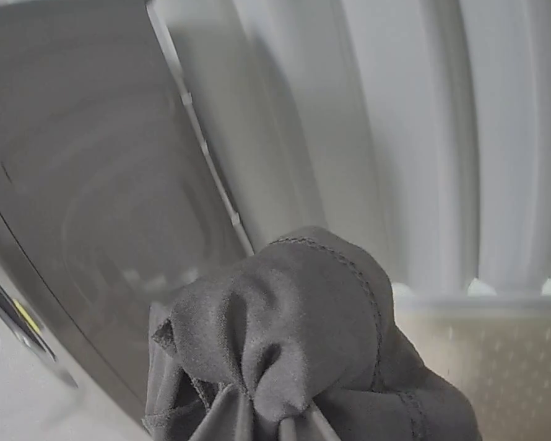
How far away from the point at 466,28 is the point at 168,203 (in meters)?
0.59

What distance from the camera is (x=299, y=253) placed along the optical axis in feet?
0.34

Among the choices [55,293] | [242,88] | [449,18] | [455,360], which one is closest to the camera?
[55,293]

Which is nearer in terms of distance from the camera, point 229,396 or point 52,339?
point 229,396

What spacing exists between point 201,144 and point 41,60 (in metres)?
0.31

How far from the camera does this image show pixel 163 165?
0.49 m

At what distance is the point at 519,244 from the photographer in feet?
1.90

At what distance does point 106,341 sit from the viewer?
37.9cm

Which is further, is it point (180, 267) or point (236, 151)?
point (236, 151)

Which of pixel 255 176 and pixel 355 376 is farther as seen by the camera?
pixel 255 176

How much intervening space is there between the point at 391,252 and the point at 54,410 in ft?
3.58

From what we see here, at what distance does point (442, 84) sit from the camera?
19.18 inches

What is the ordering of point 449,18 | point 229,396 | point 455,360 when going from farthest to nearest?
point 449,18 > point 455,360 > point 229,396

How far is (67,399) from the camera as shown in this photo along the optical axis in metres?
0.81

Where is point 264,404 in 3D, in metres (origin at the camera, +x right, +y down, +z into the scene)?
(-0.002, 0.048, 0.078)

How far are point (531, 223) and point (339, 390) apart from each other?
0.67 meters

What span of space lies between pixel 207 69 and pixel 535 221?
2.396 feet

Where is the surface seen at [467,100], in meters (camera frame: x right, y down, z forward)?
(0.351, -0.215, 0.516)

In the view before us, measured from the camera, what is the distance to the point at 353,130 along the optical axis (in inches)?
24.97

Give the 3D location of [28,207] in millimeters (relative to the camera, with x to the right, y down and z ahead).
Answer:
(-276, -13, 302)

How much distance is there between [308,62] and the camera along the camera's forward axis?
56.0 cm

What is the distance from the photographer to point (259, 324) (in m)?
0.09

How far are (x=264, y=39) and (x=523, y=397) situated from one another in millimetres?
741
